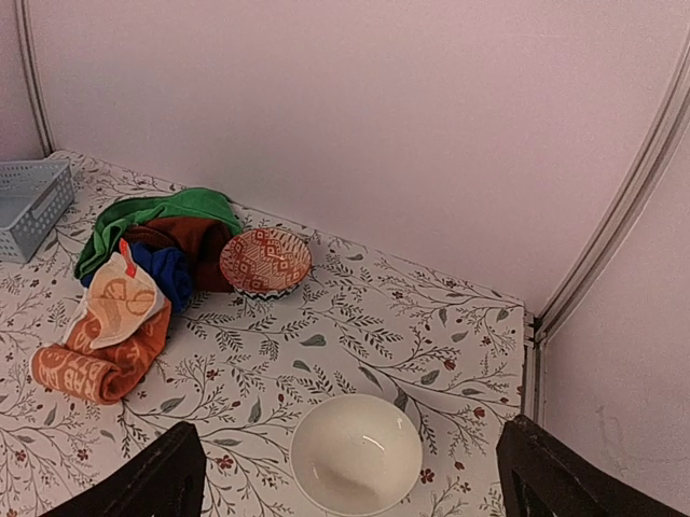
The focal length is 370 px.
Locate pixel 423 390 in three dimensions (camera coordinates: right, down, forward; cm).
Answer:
(9.0, 15.8, 40.8)

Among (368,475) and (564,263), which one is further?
(564,263)

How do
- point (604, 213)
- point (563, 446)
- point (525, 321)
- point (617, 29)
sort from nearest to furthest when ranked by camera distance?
point (563, 446) → point (617, 29) → point (604, 213) → point (525, 321)

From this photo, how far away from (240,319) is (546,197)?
426 millimetres

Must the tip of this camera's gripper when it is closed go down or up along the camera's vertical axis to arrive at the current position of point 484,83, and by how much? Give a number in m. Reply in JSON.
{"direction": "up", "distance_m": 0.253}

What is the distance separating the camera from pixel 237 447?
0.330 m

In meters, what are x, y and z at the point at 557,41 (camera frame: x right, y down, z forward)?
(0.232, -0.237, 0.311)

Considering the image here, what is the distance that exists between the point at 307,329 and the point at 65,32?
76.7 cm

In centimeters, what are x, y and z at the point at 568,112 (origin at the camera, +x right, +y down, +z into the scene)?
(25.9, -16.8, 35.4)

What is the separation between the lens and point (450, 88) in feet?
1.290

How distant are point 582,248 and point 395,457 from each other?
0.377 m

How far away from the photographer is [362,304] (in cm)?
49.7

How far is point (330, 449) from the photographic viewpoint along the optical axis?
32.3cm

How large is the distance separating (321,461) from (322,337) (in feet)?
0.549

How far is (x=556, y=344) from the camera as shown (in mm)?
487

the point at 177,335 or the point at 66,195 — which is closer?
the point at 177,335

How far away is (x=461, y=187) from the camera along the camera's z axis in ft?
1.533

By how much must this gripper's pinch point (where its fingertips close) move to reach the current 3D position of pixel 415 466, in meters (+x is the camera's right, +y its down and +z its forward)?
(0.059, 0.134, 0.191)

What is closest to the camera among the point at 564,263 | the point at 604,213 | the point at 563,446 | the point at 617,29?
the point at 563,446

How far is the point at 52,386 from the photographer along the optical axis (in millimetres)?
303

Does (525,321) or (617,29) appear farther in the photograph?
(525,321)

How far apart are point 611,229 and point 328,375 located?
406 millimetres

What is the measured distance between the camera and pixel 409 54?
0.384 meters

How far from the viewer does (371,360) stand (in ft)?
1.417

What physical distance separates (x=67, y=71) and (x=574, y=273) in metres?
1.028

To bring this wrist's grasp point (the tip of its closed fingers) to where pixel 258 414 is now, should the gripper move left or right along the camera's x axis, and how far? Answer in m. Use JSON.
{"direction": "left", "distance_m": 0.096}

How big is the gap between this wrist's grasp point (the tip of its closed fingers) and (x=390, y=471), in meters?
0.264
